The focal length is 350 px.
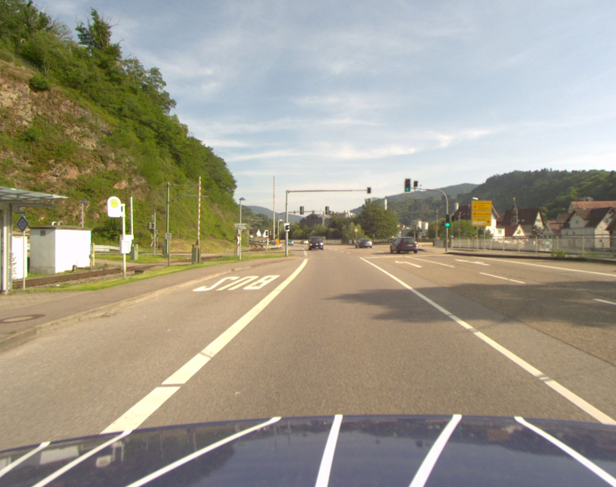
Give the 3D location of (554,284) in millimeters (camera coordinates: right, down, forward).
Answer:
(7649, 1256, 10143)

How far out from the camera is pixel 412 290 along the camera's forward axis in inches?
404

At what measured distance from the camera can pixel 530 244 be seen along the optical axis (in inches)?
929

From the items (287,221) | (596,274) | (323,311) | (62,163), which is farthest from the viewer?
(62,163)

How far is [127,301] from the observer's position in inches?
391

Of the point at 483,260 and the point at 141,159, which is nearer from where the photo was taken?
the point at 483,260

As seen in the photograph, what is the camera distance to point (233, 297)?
10748 millimetres

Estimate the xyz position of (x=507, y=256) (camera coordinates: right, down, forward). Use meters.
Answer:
(12.43, 0.84, 20.61)

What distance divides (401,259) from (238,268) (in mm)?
10389

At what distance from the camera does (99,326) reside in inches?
312

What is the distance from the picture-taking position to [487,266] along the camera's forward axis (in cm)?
1613

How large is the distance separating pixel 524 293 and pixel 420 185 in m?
23.4

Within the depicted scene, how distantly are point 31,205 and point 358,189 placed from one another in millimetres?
25207

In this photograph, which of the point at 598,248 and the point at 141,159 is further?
the point at 141,159

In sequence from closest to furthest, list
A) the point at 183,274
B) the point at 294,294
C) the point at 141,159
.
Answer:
the point at 294,294 < the point at 183,274 < the point at 141,159

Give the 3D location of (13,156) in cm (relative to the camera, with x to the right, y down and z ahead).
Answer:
(-3529, -1054, 4604)

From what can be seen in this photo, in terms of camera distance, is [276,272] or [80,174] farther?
[80,174]

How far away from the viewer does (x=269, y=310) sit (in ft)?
27.8

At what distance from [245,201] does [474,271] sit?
16158 millimetres

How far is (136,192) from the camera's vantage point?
184 feet

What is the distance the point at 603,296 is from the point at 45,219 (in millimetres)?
52802

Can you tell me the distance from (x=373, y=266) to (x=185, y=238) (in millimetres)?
41280

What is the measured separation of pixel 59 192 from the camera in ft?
156
